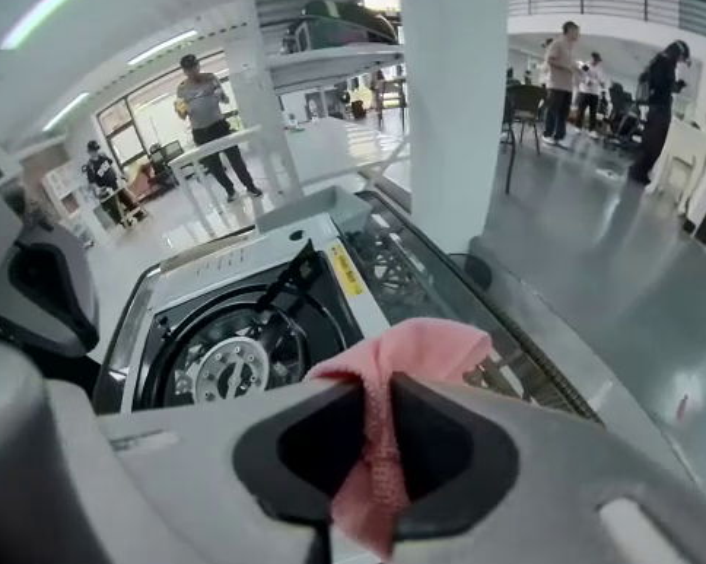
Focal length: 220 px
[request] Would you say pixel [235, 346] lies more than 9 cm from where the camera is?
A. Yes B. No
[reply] A.
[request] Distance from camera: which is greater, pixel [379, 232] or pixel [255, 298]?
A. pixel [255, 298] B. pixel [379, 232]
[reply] B.
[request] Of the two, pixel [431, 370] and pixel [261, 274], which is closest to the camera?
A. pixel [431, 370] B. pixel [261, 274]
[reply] A.
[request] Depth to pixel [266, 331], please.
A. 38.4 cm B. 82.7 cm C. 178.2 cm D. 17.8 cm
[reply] D.
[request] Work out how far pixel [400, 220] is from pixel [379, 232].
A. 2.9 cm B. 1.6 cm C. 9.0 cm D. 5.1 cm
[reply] D.
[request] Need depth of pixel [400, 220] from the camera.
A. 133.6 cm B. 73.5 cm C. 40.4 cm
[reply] C.
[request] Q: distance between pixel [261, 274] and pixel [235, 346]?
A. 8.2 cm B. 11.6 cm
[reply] A.
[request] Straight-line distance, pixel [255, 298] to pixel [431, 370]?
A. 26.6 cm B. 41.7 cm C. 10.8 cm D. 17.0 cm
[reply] D.
